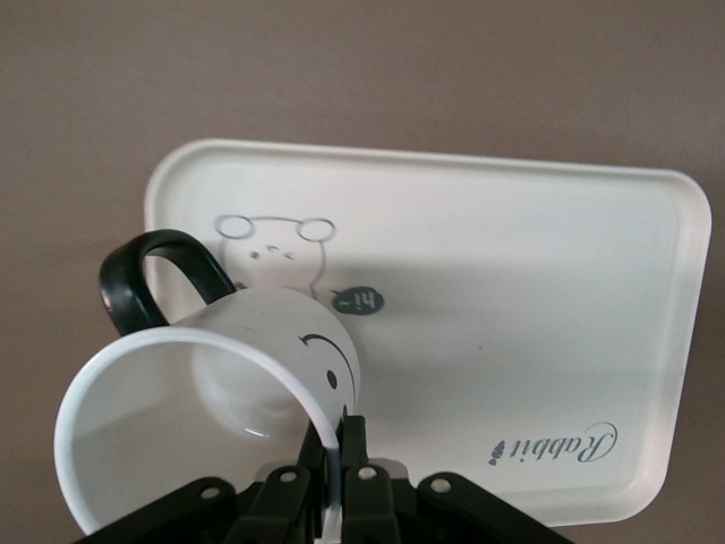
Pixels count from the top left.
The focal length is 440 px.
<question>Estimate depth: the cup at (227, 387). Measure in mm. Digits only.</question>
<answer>204</answer>
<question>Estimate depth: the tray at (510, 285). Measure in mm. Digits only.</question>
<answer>251</answer>
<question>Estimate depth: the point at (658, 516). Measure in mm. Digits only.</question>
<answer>299</answer>
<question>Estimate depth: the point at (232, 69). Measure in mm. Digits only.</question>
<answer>210</answer>
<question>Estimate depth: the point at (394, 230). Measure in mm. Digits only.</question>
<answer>235</answer>
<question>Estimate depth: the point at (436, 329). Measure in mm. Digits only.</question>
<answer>249</answer>
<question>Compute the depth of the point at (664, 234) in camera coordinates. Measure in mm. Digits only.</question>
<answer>259</answer>
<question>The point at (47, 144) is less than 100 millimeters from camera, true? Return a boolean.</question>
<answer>False</answer>
